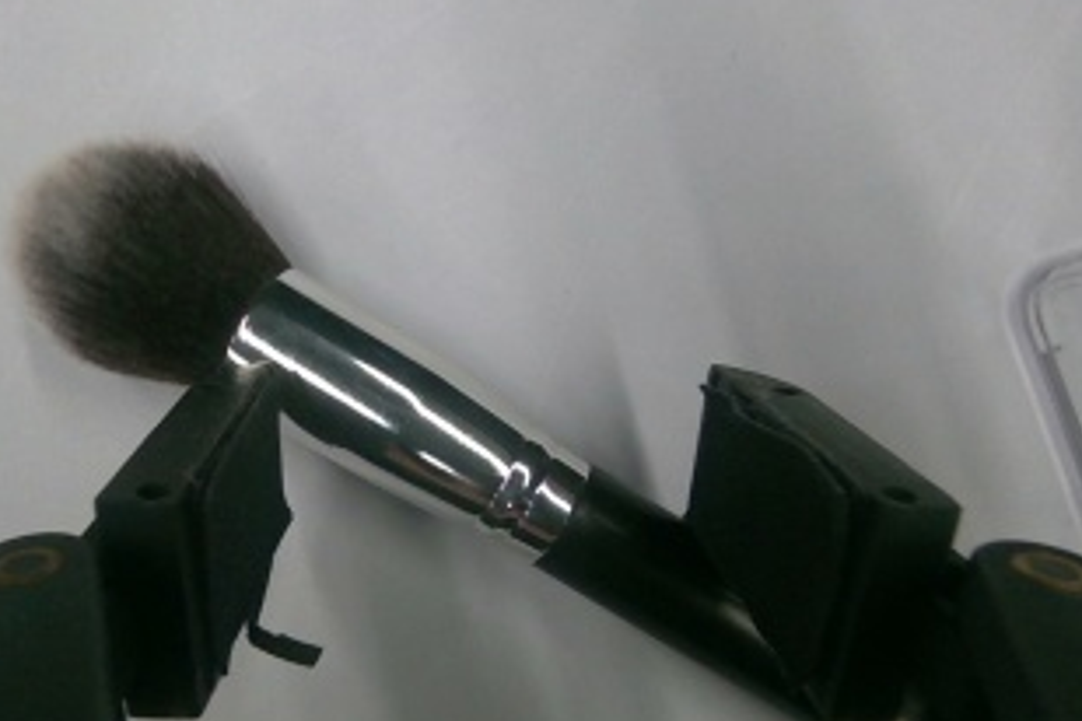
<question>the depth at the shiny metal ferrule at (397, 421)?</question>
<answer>102mm</answer>
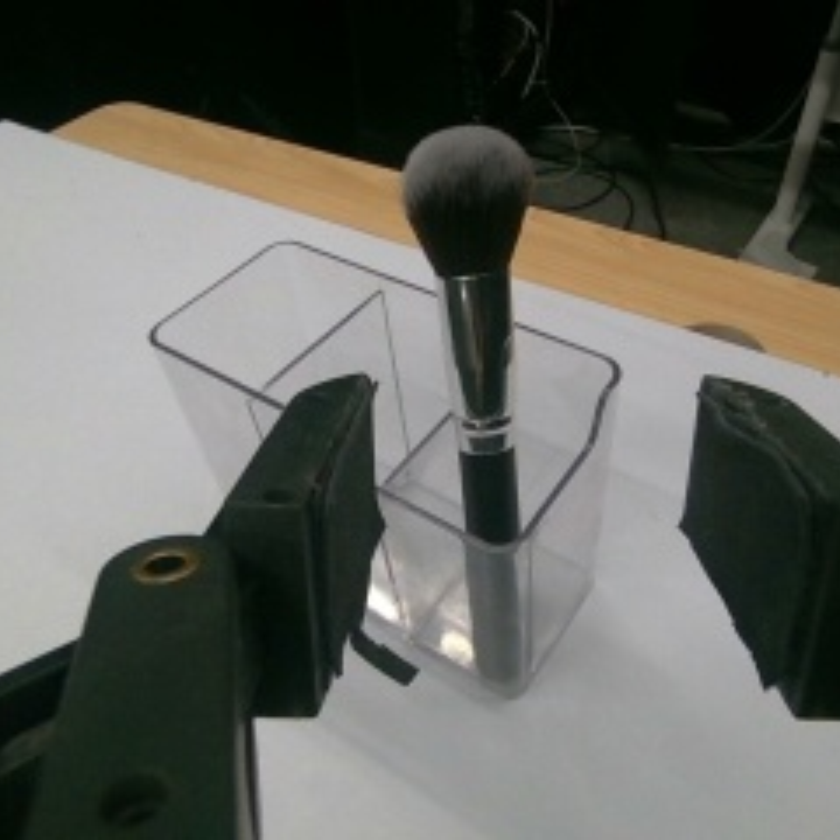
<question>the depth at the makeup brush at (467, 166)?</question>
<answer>187mm</answer>
